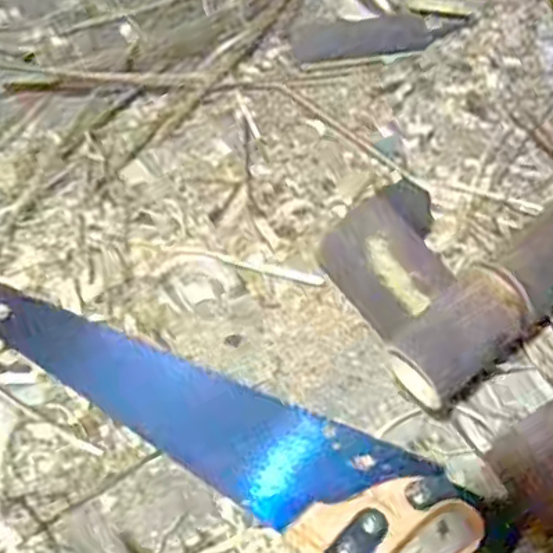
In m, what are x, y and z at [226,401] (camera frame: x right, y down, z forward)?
(-0.039, 0.098, 0.643)

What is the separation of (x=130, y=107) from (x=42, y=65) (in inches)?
3.67

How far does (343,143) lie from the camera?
76.1cm

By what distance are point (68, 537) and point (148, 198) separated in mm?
290

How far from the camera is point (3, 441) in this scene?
62.1 centimetres

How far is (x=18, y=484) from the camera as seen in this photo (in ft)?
2.00

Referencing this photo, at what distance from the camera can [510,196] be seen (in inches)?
28.51

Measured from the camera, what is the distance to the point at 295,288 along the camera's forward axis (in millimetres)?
692

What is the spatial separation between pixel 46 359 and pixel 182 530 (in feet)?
0.56

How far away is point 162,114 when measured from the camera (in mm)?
771

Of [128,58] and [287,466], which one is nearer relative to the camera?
[287,466]

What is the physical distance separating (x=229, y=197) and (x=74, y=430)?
239mm

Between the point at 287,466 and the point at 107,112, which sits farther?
the point at 107,112

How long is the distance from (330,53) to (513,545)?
1.605 feet

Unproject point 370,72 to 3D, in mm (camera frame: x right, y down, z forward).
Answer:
(92, -197, 801)

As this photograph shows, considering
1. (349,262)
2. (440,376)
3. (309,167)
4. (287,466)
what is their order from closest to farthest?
(440,376)
(287,466)
(349,262)
(309,167)

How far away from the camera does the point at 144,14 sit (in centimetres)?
83.2

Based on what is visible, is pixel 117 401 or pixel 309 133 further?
pixel 309 133

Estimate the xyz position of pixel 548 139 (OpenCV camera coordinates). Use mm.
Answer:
(256, -129, 765)

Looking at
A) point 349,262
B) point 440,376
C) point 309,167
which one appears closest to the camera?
point 440,376

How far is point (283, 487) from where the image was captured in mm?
607

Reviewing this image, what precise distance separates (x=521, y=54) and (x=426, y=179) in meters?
0.19

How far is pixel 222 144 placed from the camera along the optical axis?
0.76 metres
